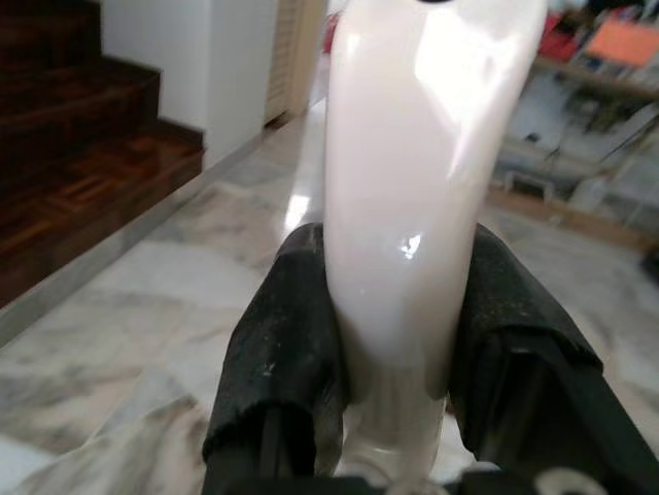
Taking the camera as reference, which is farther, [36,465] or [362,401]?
[36,465]

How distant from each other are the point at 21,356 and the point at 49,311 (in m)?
0.131

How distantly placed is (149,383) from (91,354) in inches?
6.24

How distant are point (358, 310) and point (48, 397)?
3.414 ft

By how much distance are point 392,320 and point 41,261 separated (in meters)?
1.098

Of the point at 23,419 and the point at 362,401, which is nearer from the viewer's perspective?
the point at 362,401

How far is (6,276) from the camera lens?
2.826 ft

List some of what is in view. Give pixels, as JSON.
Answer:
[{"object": "pale dustpan handle", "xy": [413, 175]}]

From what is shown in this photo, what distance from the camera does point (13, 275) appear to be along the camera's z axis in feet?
2.878

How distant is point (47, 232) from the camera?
38.26 inches

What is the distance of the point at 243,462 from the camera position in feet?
0.264

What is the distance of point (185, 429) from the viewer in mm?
866

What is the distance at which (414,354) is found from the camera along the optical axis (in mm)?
64

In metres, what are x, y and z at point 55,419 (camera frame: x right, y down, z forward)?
(-0.555, 0.355, 0.838)

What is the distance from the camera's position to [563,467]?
0.078 metres

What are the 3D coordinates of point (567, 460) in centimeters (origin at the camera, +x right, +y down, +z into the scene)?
(4.4, 4.0, 7.7)

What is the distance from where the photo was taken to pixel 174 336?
1.039 meters
